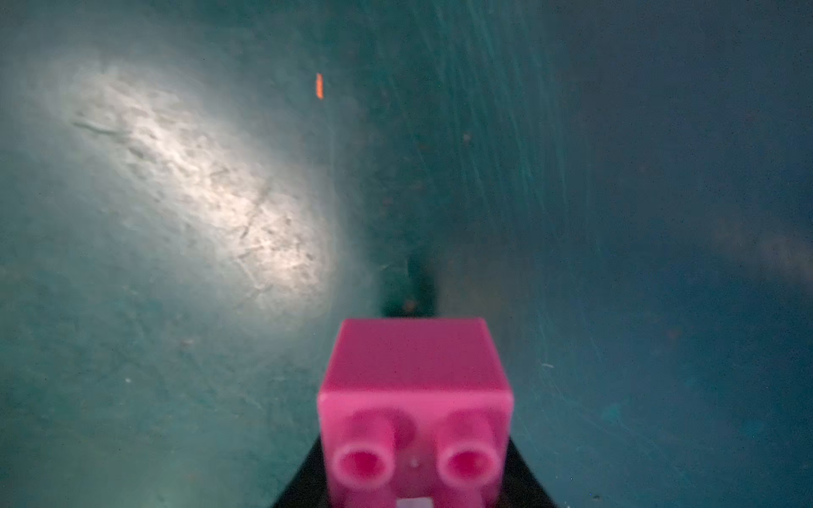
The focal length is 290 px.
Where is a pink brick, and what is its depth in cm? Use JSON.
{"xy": [415, 396], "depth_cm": 6.0}
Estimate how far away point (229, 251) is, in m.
0.10
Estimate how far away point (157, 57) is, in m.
0.08
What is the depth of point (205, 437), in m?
0.14
